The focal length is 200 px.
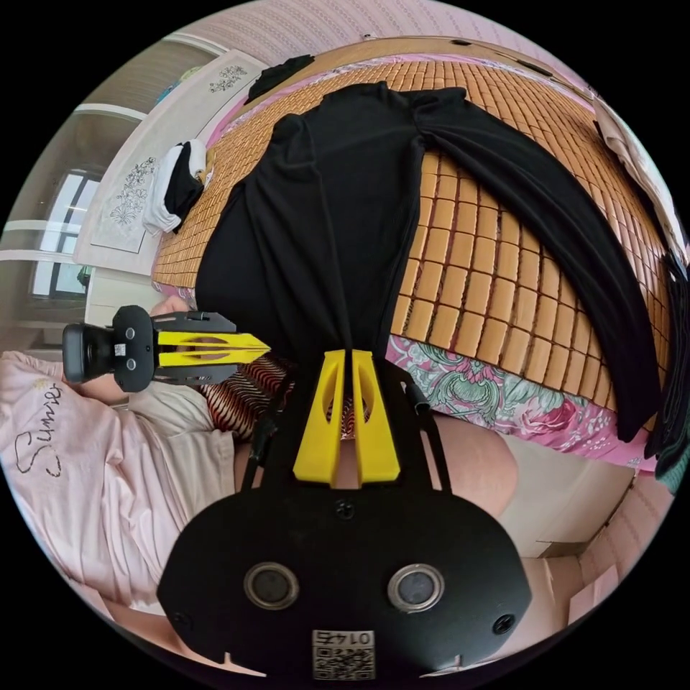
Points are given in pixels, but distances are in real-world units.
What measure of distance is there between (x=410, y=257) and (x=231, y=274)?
1.012 feet

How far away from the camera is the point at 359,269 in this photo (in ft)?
0.704

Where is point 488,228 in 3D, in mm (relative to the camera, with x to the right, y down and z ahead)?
(147, -126, 156)

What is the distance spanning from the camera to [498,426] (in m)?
0.177

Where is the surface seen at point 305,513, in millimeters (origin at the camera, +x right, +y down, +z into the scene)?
(-11, 43, 42)

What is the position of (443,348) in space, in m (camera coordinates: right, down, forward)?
(0.093, -0.002, 0.181)

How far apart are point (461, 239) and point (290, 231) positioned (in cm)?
21.6

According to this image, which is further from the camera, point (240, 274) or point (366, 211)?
point (240, 274)

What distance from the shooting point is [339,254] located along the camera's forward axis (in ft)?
0.734

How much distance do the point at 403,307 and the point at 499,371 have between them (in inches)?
4.55

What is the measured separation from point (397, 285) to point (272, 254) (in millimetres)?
191

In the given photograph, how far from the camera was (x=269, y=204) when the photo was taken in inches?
10.56

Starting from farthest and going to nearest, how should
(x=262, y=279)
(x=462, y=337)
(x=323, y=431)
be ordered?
(x=262, y=279), (x=462, y=337), (x=323, y=431)

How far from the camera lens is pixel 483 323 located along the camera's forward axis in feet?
0.539

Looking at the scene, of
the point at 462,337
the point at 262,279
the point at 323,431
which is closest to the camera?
the point at 323,431

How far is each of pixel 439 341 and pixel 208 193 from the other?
820mm

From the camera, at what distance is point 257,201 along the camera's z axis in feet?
0.909

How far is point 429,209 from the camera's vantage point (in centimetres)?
18.2

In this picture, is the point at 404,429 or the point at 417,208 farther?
the point at 417,208

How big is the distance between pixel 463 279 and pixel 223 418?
1.489ft

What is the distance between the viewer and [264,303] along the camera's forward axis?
0.289 m

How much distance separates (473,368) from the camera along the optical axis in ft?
0.568

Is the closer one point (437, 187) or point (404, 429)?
point (404, 429)
